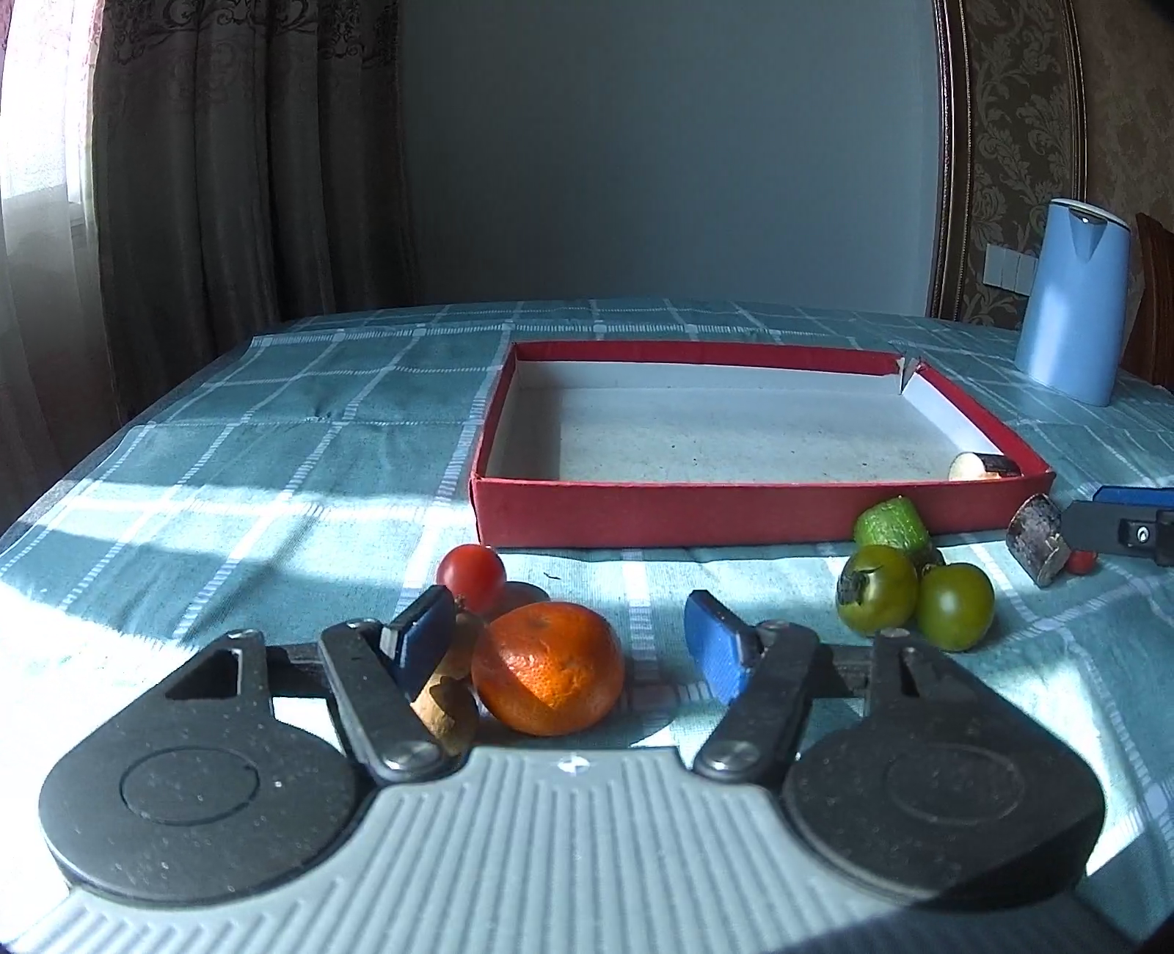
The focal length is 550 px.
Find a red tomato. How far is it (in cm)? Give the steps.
Location: (470, 571)
Endpoints: (450, 551), (498, 598)
Size in the image = √((498 − 450)² + (598 − 551)²) = 67 px
True size ≈ 2.4 cm
Distance = focal length × true size ÷ size in the image = 550 × 2.4 ÷ 67 = 19.7 cm
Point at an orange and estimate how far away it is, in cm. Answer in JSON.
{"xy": [548, 664], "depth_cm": 13.8}
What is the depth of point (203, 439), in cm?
32.3
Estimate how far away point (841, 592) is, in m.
0.177
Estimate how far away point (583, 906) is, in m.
0.038
